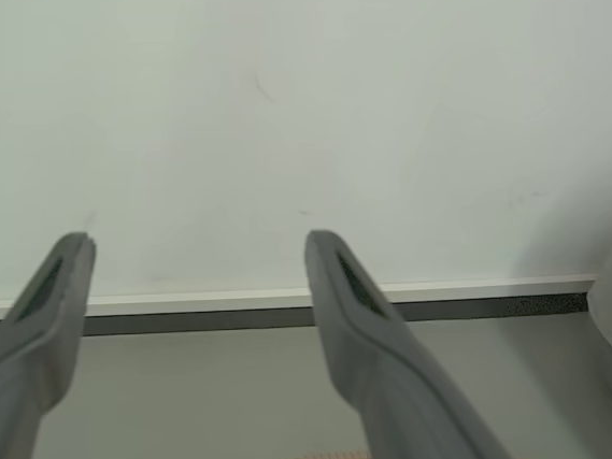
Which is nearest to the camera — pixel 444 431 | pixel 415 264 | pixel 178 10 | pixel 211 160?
pixel 444 431

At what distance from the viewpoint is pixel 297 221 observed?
0.703 m

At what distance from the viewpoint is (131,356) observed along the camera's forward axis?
71.6 centimetres

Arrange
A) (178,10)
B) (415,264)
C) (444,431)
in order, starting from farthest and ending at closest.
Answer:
1. (415,264)
2. (178,10)
3. (444,431)

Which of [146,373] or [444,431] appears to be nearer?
[444,431]

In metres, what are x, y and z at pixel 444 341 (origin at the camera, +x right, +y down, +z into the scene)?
(0.195, 0.161, 0.829)

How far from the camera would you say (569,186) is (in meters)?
0.774

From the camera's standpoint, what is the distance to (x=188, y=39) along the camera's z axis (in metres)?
0.540

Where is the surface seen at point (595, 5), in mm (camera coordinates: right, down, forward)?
(312, -247, 635)

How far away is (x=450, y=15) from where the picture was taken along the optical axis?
1.967 feet

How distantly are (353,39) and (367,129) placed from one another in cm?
11.2

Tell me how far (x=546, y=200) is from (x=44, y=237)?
66.8 cm

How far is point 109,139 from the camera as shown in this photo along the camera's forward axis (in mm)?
577

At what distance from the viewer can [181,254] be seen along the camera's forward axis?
69.1cm

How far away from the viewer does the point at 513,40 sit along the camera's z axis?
2.082ft

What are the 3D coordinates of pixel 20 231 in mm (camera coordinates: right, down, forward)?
(-360, 4, 614)

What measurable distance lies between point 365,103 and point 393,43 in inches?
2.83

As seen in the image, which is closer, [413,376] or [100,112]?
[413,376]

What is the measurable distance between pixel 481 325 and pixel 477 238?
0.512ft

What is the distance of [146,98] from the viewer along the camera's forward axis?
56.3cm

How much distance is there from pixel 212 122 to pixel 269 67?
0.291 feet

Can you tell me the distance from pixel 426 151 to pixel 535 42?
0.164 m

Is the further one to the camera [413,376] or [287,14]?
[287,14]
